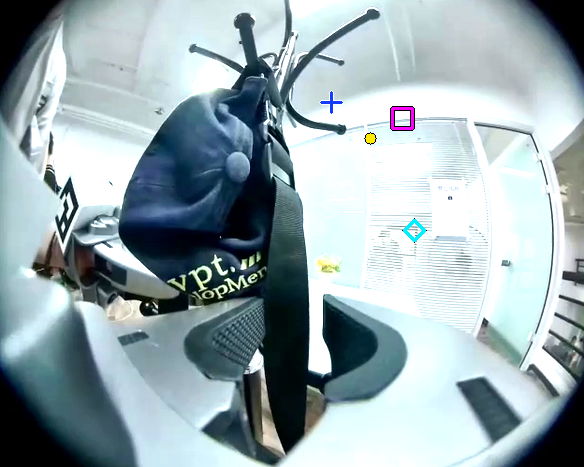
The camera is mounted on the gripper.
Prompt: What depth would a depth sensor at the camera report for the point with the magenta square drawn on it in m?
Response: about 0.889 metres

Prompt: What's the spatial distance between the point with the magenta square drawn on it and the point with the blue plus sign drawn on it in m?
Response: about 0.940 metres

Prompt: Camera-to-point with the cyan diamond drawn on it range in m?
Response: about 0.889 metres

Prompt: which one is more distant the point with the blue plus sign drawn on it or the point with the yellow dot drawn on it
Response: the point with the blue plus sign drawn on it

